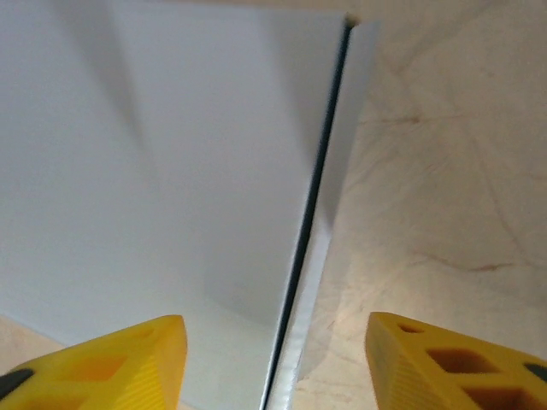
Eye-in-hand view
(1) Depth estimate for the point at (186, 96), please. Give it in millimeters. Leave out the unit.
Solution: 112
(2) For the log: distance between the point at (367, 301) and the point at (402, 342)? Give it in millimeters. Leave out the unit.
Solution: 53
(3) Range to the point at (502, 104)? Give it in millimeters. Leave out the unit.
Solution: 100
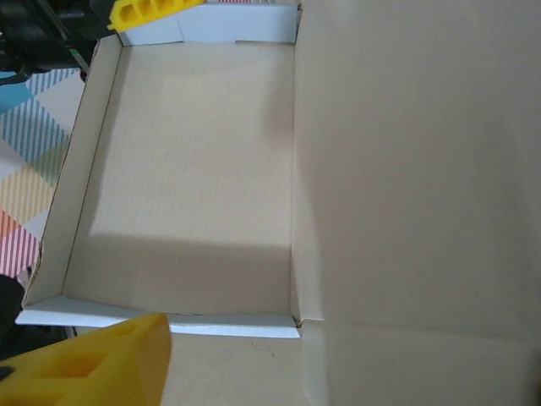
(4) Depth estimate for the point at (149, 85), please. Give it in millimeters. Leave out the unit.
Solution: 250
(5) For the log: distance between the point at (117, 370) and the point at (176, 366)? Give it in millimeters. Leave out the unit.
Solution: 316
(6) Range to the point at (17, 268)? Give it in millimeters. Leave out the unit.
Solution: 652
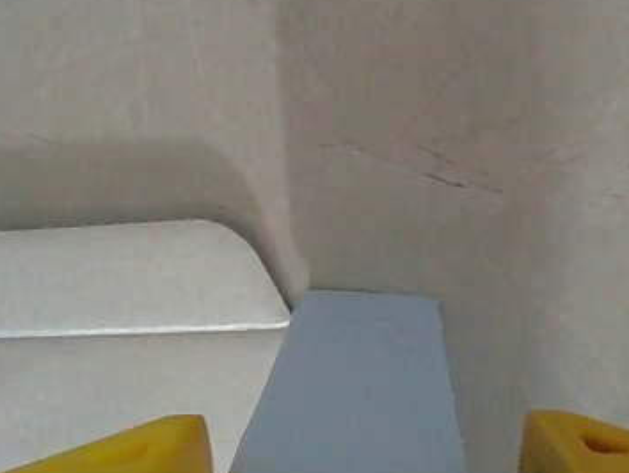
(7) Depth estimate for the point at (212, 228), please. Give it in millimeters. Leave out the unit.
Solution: 161
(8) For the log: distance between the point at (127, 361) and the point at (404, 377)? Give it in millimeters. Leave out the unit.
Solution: 84
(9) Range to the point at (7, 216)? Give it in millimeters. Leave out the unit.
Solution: 169
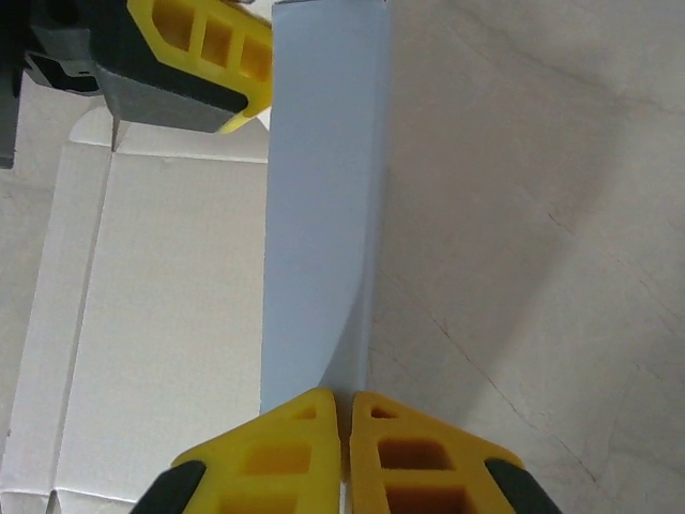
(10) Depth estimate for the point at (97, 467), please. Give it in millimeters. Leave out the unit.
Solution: 225
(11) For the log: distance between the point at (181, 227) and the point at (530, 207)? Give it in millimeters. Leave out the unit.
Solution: 189
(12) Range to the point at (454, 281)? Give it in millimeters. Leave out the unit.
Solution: 216
